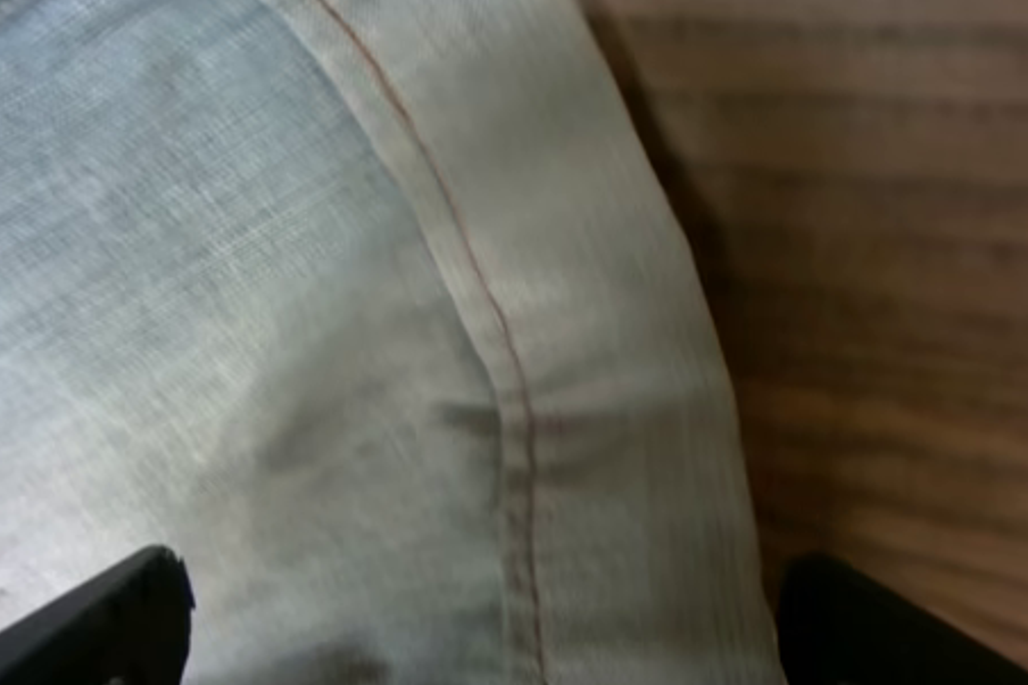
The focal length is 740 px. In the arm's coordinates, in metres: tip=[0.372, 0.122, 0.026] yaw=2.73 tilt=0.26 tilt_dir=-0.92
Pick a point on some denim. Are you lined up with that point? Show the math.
Denim: pixel (233, 296)
Where the gripper would land: (523, 475)
Error right in the picture ≈ -0.055 m
Error up in the picture ≈ 0.025 m
Picture right, in the arm's axes = (cos(yaw), sin(yaw)) = (cos(2.73), sin(2.73)) = (-0.916, 0.400)
Picture up, in the arm's axes = (-sin(yaw), cos(yaw)) = (-0.400, -0.916)
Move = error right × picture right + error up × picture up = -0.055 × (-0.916, 0.400) + 0.025 × (-0.400, -0.916) = (0.040, -0.045) m
Goal = tip + move = (0.372, 0.122) + (0.040, -0.045) = (0.412, 0.077) m
Distance to move = √(0.040² + (-0.045)²) = 0.060 m
Lined up (within 0.02 m)? 0.060 ≥ 0.02, so no
